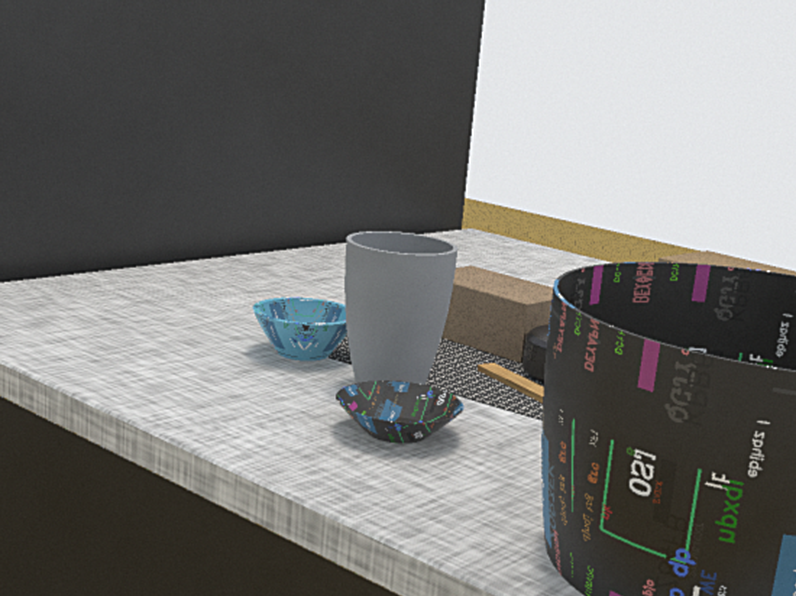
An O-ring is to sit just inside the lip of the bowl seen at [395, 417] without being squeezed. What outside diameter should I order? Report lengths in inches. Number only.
3.4

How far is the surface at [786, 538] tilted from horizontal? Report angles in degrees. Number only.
85

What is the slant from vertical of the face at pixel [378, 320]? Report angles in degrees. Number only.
7

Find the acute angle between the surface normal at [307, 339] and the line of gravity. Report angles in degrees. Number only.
59

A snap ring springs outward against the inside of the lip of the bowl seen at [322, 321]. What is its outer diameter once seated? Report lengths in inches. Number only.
3.0

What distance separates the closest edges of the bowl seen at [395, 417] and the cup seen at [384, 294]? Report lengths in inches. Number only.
1.0

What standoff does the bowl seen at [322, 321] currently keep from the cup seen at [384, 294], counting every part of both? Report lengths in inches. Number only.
0.8

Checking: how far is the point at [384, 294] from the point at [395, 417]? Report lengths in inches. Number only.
3.6

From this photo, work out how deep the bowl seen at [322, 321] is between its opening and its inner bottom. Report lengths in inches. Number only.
1.2

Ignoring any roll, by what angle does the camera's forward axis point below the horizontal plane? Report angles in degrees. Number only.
14

